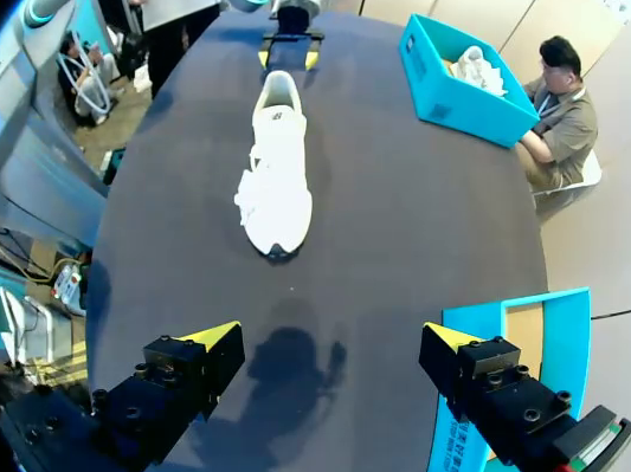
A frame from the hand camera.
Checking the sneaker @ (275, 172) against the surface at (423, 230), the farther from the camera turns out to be the surface at (423, 230).
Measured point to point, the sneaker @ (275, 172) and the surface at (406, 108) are 14.7 inches apart.
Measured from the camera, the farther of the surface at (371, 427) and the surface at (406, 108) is the surface at (406, 108).
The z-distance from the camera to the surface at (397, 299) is 14.2 inches.
